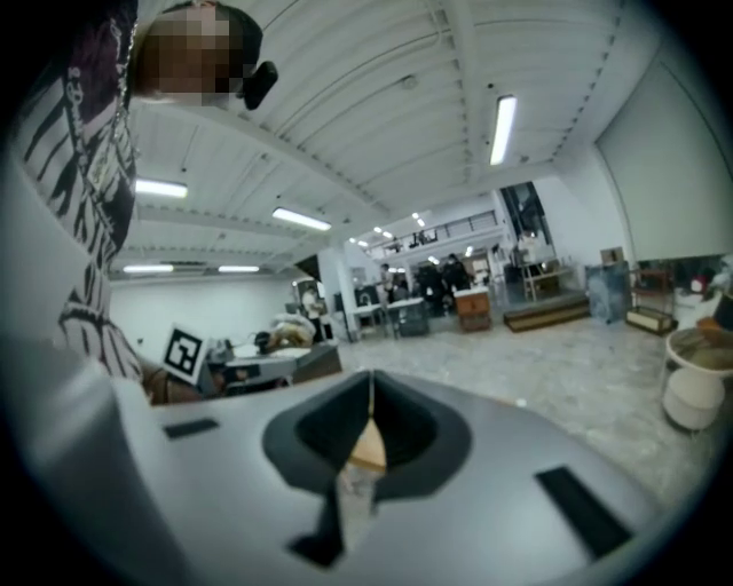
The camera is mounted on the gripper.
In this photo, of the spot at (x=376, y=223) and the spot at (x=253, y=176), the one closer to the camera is the spot at (x=253, y=176).
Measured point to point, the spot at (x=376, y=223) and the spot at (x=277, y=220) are 2.19 m apart.
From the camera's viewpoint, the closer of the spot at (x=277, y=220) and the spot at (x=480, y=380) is the spot at (x=480, y=380).
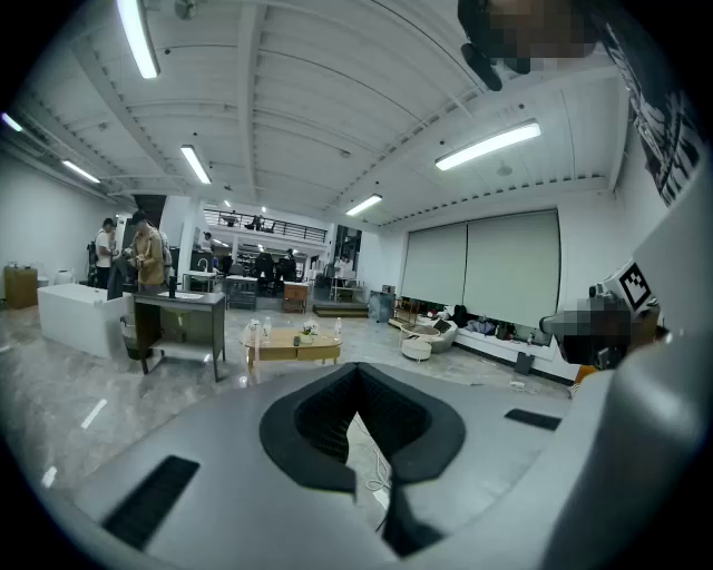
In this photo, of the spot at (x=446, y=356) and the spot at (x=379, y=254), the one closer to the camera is the spot at (x=446, y=356).
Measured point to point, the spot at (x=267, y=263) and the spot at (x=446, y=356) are 4.81 m apart.
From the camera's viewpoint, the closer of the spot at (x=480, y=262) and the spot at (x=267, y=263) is the spot at (x=480, y=262).
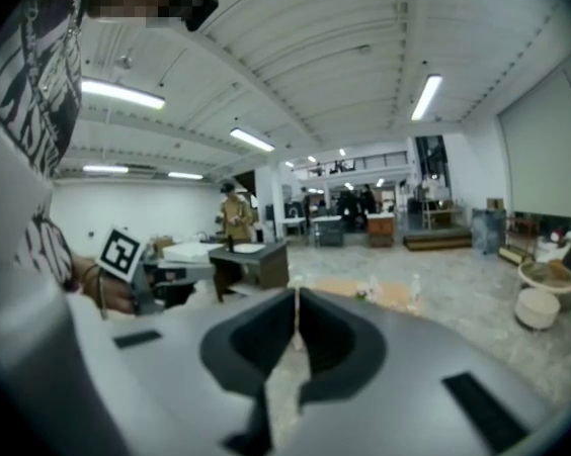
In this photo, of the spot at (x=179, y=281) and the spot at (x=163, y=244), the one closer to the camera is the spot at (x=179, y=281).
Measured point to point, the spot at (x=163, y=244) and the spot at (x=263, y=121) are 4.82 m apart.
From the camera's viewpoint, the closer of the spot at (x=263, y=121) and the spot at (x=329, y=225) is the spot at (x=263, y=121).
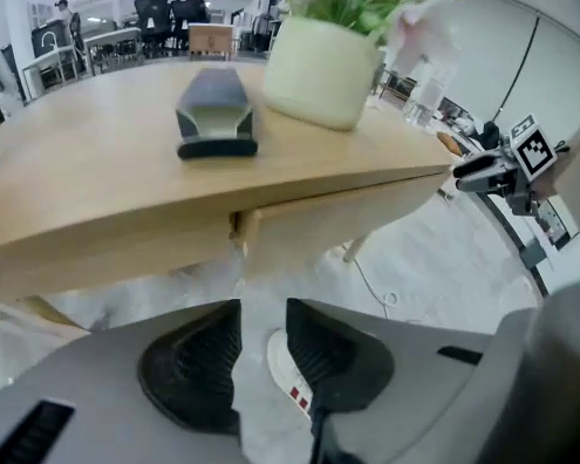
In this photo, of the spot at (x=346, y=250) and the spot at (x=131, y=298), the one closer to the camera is the spot at (x=131, y=298).
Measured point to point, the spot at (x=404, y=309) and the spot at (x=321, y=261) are 0.37 m apart.
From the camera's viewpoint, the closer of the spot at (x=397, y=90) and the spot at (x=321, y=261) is the spot at (x=321, y=261).
